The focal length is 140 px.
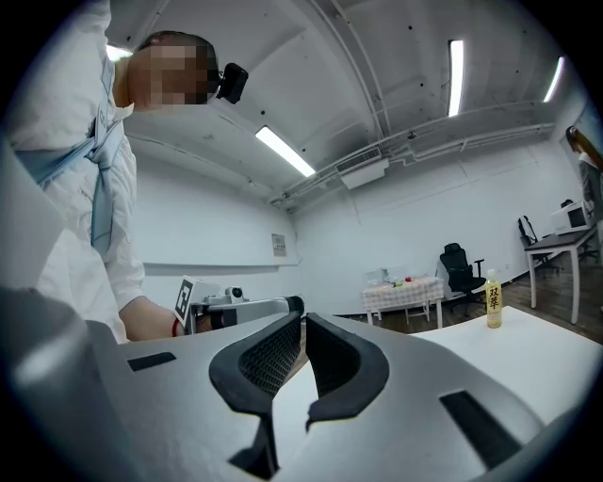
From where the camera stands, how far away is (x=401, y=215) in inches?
97.87

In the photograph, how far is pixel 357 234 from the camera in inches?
117.20

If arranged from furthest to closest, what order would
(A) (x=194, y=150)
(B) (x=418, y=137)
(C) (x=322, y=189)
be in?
(C) (x=322, y=189)
(B) (x=418, y=137)
(A) (x=194, y=150)

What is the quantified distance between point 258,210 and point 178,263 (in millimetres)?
1907

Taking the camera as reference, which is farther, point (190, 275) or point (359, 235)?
point (359, 235)

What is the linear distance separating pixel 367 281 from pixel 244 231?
8.061 feet

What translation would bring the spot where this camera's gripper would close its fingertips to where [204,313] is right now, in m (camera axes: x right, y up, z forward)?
(-0.120, -0.041, 0.046)

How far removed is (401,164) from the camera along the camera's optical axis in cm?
251.3

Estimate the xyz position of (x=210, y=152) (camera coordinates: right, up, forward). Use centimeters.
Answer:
(-148.7, 146.3, 184.6)

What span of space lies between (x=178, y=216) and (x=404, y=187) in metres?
4.095

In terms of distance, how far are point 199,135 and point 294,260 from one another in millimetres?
3215

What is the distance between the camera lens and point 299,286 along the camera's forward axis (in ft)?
11.595

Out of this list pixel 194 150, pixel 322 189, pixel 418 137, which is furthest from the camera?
pixel 322 189

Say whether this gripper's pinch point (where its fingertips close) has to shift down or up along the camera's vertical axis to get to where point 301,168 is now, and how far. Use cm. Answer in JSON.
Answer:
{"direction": "up", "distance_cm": 126.8}

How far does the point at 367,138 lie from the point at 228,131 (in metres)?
2.462

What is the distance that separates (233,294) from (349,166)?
9.100 feet

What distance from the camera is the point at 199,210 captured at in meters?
1.980

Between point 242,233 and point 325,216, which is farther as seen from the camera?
point 325,216

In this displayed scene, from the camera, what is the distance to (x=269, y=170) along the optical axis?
2.668 m

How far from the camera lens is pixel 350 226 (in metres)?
3.072

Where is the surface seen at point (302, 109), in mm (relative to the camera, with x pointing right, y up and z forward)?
(9, 1998, 1686)

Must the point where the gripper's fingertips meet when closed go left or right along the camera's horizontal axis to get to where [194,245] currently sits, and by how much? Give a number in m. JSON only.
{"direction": "left", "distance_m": 1.600}

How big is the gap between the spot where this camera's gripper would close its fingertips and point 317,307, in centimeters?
356.7

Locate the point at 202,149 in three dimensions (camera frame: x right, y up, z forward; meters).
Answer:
(-1.571, 1.459, 1.724)

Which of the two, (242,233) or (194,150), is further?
(242,233)

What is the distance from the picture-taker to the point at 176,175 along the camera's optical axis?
172.5 cm

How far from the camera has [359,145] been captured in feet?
8.033
